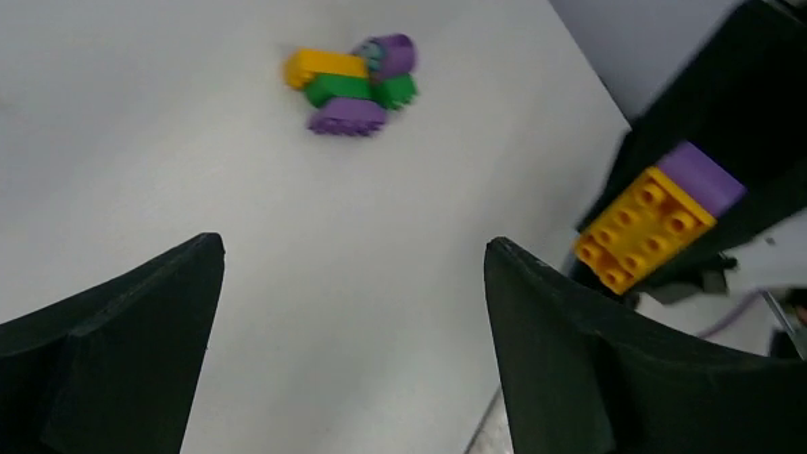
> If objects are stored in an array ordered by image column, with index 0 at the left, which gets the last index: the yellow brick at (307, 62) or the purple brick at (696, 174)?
the purple brick
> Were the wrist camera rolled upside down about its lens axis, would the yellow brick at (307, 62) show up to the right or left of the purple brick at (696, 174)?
right
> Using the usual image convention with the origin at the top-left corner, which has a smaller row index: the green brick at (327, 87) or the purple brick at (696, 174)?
the green brick
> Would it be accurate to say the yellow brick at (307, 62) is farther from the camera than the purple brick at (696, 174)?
yes
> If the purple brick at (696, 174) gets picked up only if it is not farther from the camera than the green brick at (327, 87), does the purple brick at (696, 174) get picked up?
yes
